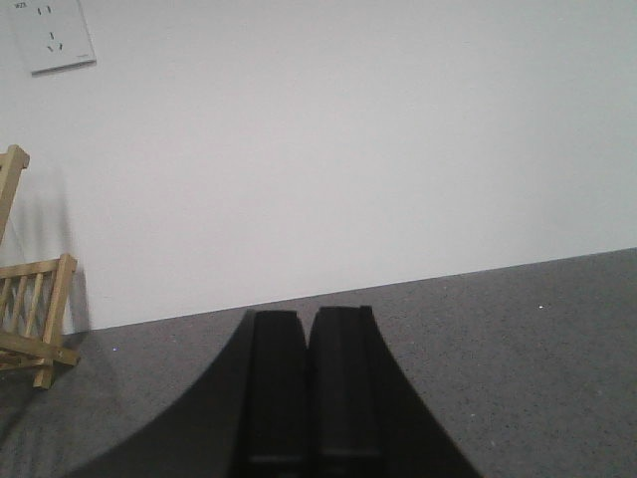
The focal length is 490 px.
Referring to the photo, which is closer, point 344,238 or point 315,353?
point 315,353

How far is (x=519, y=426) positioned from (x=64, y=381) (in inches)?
19.95

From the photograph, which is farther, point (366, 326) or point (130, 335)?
point (130, 335)

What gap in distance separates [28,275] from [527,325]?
0.652 meters

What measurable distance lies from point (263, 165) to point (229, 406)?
0.596 m

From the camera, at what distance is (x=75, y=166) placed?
2.225 feet

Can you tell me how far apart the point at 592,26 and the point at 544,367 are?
1.372ft

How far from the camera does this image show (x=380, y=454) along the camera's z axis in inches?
2.77

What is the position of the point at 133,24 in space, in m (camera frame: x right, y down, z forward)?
(-0.218, -0.245, 0.626)

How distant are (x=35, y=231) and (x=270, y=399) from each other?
0.728 m

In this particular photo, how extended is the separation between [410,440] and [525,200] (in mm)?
657

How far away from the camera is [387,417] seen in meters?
0.078

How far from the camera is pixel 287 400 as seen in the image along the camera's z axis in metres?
0.084

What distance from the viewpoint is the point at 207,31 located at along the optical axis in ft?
2.044

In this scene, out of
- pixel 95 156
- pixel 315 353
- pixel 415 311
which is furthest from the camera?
pixel 95 156

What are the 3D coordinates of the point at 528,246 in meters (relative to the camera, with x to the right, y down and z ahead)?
(0.307, 0.039, 0.682)

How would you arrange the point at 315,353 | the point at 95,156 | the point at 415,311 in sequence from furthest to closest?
1. the point at 95,156
2. the point at 415,311
3. the point at 315,353

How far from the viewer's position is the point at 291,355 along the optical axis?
0.316 feet

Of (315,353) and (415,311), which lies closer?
(315,353)

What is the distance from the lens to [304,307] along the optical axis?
685 millimetres

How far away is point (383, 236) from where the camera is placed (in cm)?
68.4

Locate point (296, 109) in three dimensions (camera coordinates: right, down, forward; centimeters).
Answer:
(-1.3, -14.3, 64.2)

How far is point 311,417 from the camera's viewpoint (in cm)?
8.0
